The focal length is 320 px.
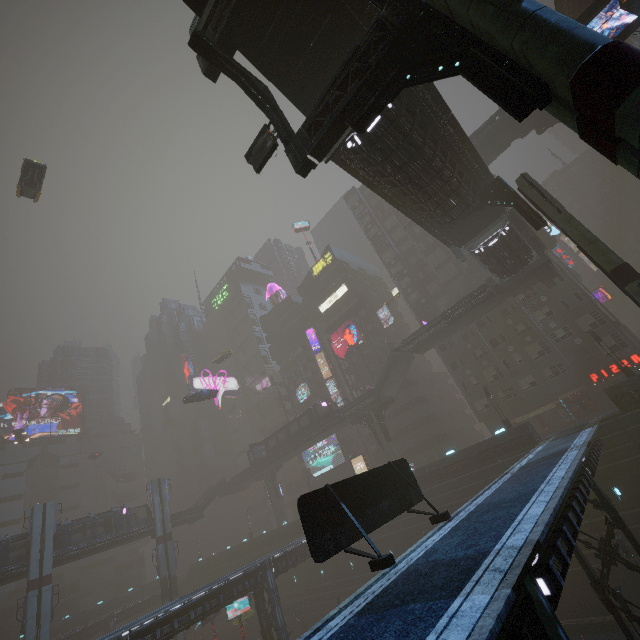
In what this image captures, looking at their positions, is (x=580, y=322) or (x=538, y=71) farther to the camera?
(x=580, y=322)

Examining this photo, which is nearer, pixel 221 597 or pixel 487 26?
pixel 487 26

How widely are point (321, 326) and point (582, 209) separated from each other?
6767 cm

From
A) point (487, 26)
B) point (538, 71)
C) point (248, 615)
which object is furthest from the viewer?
point (248, 615)

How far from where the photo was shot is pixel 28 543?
42562 mm

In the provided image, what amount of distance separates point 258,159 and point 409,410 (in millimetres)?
44004

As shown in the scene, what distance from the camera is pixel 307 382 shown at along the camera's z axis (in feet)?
216

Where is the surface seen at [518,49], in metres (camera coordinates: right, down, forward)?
(4.20, -5.73, 6.78)

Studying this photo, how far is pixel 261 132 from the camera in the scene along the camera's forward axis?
13.6 m

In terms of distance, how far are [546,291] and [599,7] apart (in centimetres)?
2764

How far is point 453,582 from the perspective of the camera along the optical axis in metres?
6.84

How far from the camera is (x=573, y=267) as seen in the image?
75.5 meters

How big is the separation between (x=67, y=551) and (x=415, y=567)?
5241 cm

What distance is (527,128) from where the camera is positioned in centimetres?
3650

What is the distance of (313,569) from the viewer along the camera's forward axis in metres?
44.3

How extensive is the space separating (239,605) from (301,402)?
3167cm

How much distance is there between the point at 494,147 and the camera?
122 feet

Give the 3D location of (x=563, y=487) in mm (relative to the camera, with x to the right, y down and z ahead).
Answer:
(8037, 5529, 10562)

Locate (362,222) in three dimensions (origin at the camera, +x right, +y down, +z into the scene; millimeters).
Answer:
(7823, -17948, 58906)

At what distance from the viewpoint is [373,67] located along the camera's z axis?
9.95 meters

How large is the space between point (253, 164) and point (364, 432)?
57.7m

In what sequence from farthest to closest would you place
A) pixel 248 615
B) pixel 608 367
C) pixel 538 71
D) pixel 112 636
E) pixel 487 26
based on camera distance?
1. pixel 248 615
2. pixel 608 367
3. pixel 112 636
4. pixel 487 26
5. pixel 538 71

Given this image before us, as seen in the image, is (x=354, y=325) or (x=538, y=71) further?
(x=354, y=325)
